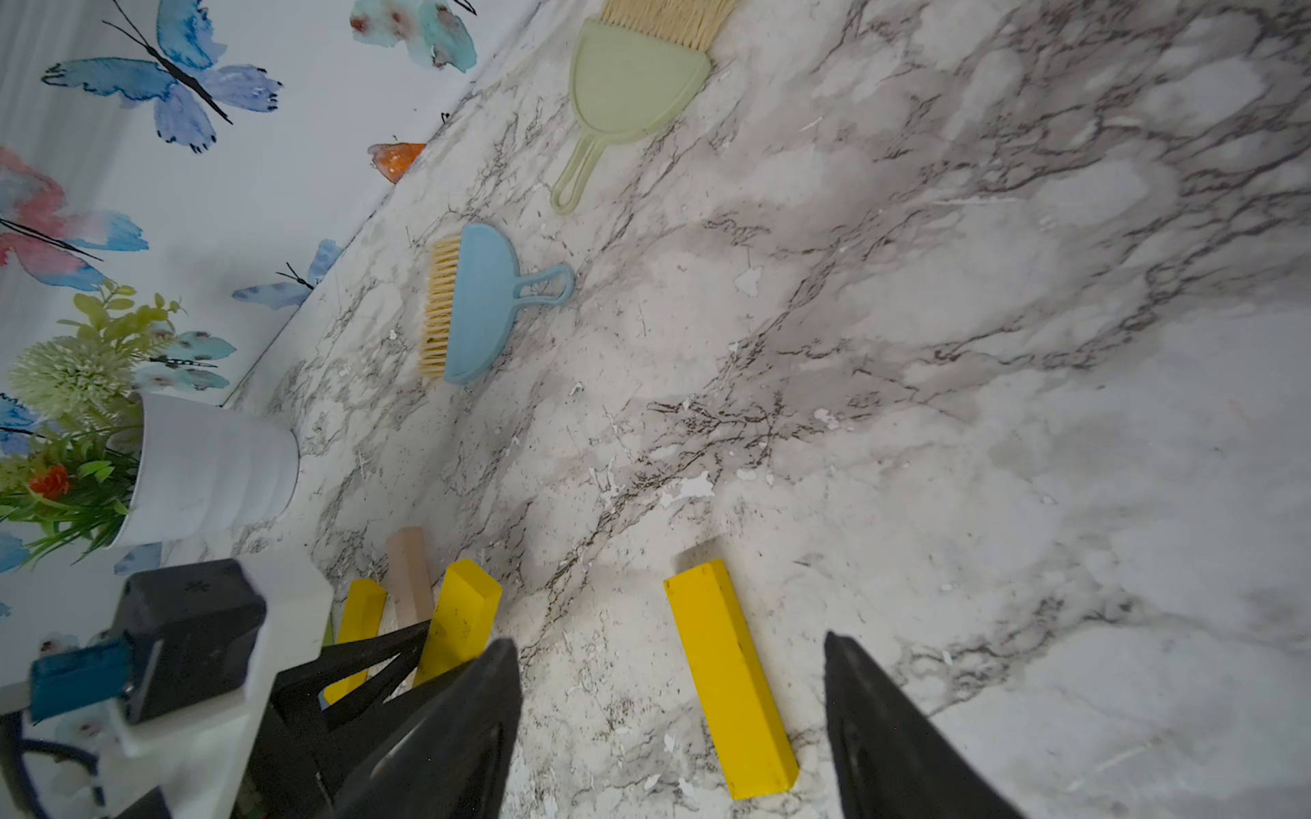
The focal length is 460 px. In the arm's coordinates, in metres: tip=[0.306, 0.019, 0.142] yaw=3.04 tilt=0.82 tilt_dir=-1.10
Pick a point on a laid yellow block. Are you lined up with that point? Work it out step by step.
Laid yellow block: at (366, 598)
Where the gripper would land if it went straight down: (811, 581)
Offset right in the picture ≈ -0.339 m
Offset up in the picture ≈ -0.038 m
Picture right, in the arm's axes = (cos(yaw), sin(yaw)) = (cos(3.04), sin(3.04)) = (-0.995, 0.101)
Picture up, in the arm's axes = (-sin(yaw), cos(yaw)) = (-0.101, -0.995)
Move = offset right × picture right + offset up × picture up = -0.339 × (-0.995, 0.101) + (-0.038) × (-0.101, -0.995) = (0.341, 0.004) m
Target = tip + move = (0.306, 0.019) + (0.341, 0.004) = (0.647, 0.023) m
Length of the move = √(0.341² + 0.004²) = 0.341 m
Lined up (within 0.02 m)? 0.341 ≥ 0.02, so no
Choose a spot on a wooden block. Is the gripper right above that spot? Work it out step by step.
Wooden block: at (407, 555)
Where the gripper would land if it went straight down: (811, 581)
Offset right in the picture ≈ -0.293 m
Offset up in the picture ≈ -0.005 m (as if seen from straight overhead; perspective puts the point's pixel above the landing spot)
Picture right, in the arm's axes = (cos(yaw), sin(yaw)) = (cos(3.04), sin(3.04)) = (-0.995, 0.101)
Picture up, in the arm's axes = (-sin(yaw), cos(yaw)) = (-0.101, -0.995)
Move = offset right × picture right + offset up × picture up = -0.293 × (-0.995, 0.101) + (-0.005) × (-0.101, -0.995) = (0.292, -0.025) m
Target = tip + move = (0.306, 0.019) + (0.292, -0.025) = (0.598, -0.006) m
Length of the move = √(0.292² + (-0.025)²) = 0.293 m
Lined up (within 0.02 m)? 0.293 ≥ 0.02, so no
